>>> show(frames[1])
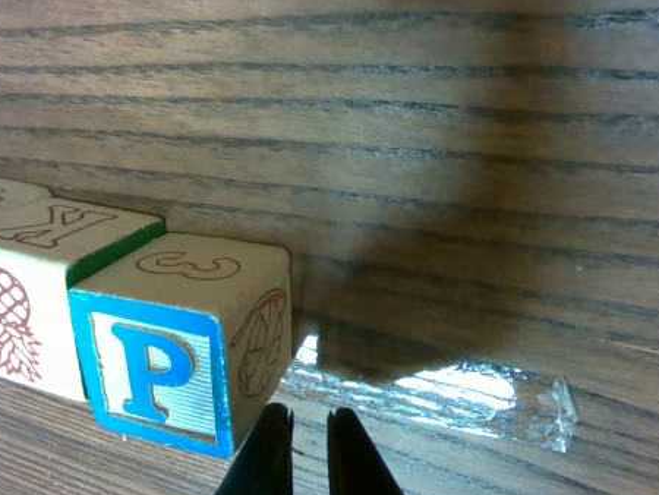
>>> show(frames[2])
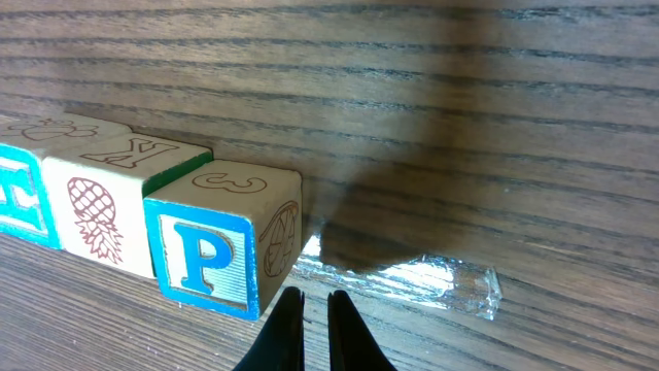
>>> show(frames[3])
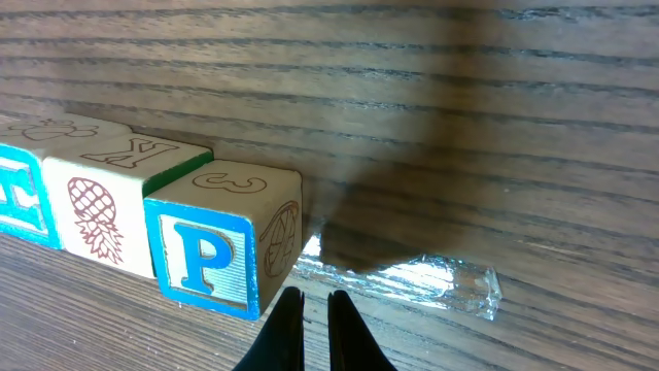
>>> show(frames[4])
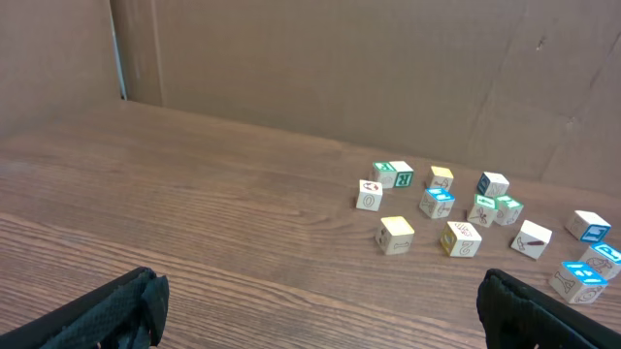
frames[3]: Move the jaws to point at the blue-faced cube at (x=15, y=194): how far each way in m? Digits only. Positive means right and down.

(-0.085, -0.031)

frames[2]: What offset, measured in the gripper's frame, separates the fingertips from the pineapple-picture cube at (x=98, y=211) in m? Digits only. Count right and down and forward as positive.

(-0.058, -0.030, 0.002)

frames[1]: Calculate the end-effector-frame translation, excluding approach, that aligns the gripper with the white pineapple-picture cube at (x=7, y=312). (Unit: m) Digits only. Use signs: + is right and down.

(-0.058, -0.026)

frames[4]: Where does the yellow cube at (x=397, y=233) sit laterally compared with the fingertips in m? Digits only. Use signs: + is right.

0.095

